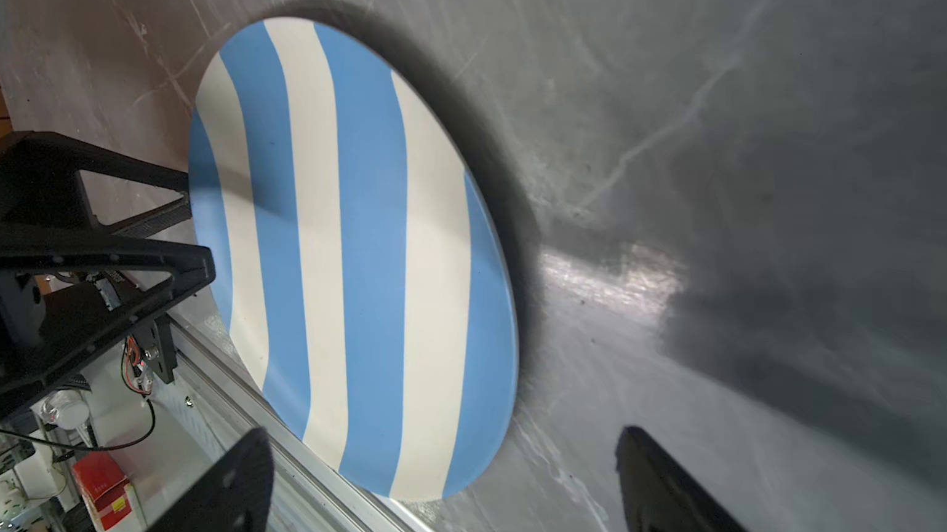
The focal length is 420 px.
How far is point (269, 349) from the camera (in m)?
0.24
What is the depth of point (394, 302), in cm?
16.7
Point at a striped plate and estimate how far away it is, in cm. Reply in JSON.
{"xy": [362, 289], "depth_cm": 17.7}
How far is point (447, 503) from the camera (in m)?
0.19
